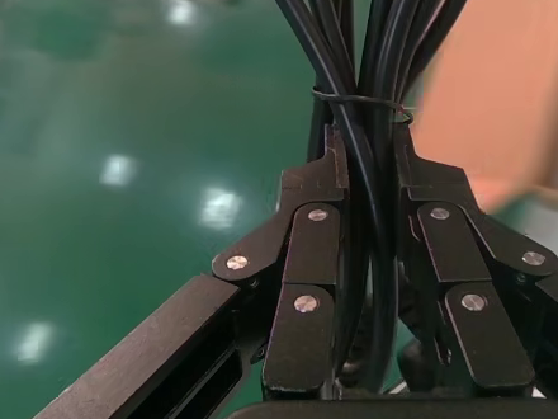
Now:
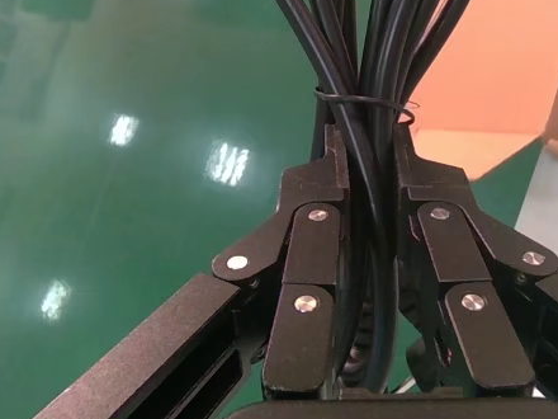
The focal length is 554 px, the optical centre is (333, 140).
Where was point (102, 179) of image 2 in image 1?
[94, 218]
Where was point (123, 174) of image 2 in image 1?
[115, 214]
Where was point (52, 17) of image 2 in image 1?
[57, 57]
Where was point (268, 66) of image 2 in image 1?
[266, 114]
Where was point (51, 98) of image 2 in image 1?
[49, 136]
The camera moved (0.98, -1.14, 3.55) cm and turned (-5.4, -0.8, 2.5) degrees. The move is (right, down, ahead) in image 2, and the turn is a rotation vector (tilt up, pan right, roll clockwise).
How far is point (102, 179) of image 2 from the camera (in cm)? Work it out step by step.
Same point in image 1: (94, 218)
Lens distortion: small
Corrected for the turn = (94, 218) rotated by (5.4, 0.8, -2.5) degrees = (108, 175)
Shift in x = 108 - 102 = 6 px, too small to triangulate
Depth: about 201.9 cm
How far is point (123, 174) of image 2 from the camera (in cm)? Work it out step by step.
Same point in image 1: (115, 214)
Lens distortion: small
Corrected for the turn = (115, 214) rotated by (5.4, 0.8, -2.5) degrees = (128, 170)
Shift in x = 128 - 123 = 5 px, too small to triangulate
Depth: about 197.2 cm
